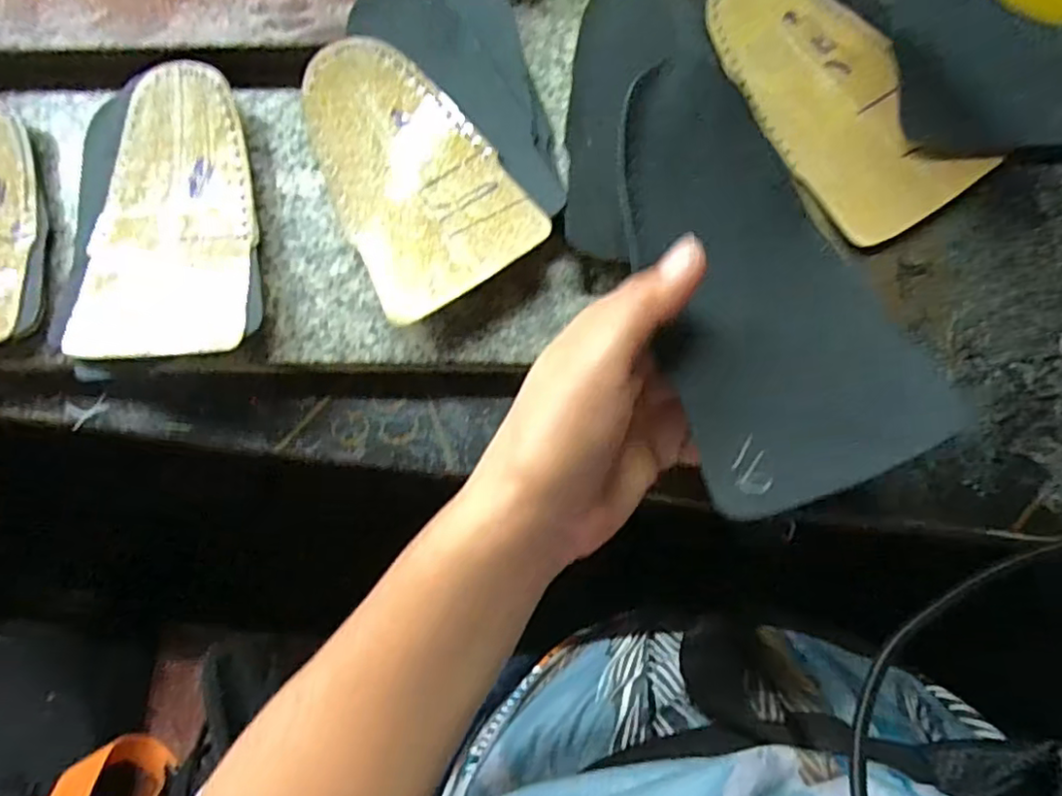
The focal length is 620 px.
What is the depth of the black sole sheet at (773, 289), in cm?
22.9
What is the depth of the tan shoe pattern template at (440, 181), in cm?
29.4
